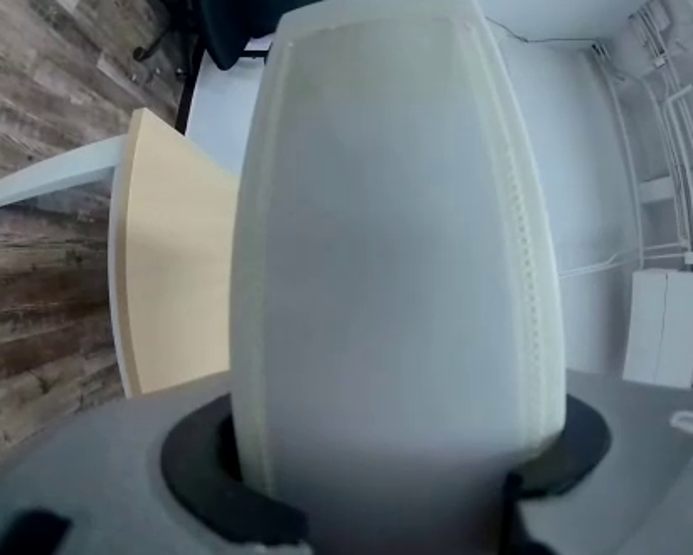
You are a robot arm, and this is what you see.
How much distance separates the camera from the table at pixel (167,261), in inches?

about 14.1 in

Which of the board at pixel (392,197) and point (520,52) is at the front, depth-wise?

the board at pixel (392,197)

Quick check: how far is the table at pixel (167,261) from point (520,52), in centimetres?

about 232.7 cm

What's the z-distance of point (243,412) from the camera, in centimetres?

about 7.4 cm

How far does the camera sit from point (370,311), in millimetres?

about 65 mm

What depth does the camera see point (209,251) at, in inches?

about 19.4 in

